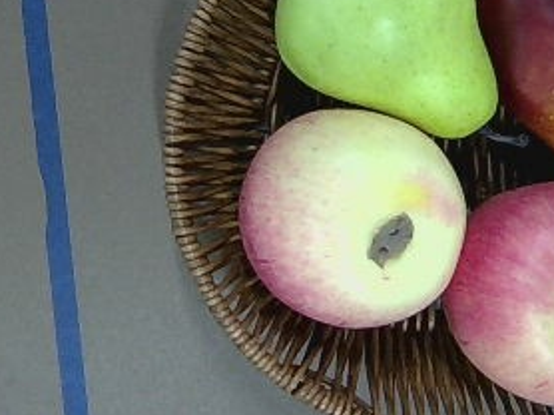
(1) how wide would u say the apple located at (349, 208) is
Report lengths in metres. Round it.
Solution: About 0.08 m
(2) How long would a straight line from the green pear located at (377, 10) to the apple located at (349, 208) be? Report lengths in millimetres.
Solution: About 69 mm
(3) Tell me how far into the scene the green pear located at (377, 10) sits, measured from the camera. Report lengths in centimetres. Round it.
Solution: About 32 cm
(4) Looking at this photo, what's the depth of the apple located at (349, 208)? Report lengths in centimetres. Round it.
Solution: About 32 cm
